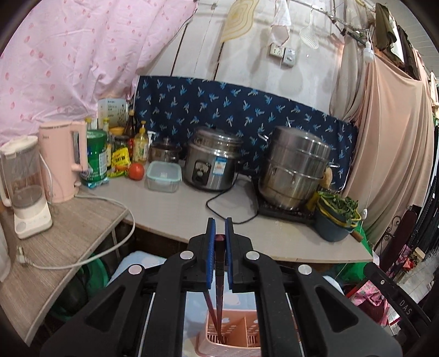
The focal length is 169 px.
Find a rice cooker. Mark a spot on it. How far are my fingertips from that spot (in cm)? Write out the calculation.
Where the fingertips would meet: pixel (219, 222), depth ≈ 13.1 cm
Rice cooker: pixel (211, 162), depth ≈ 68.7 cm
Ahead = object depth − fingertip depth = 68.7 − 13.1 = 55.6 cm
Right of the fingertips ≈ -3.5 cm
Down from the fingertips ≈ -9.9 cm
Straight-line distance = √(ahead² + right² + down²) = √(55.6² + (-3.5)² + (-9.9)²) = 56.6 cm
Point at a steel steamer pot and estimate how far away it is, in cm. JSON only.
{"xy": [296, 167], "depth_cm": 59.3}
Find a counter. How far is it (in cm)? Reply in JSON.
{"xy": [175, 208], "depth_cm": 58.1}
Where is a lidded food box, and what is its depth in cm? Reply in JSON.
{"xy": [163, 175], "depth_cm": 64.8}
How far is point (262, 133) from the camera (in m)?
0.911
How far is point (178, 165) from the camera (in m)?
0.771
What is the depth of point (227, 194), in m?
0.782
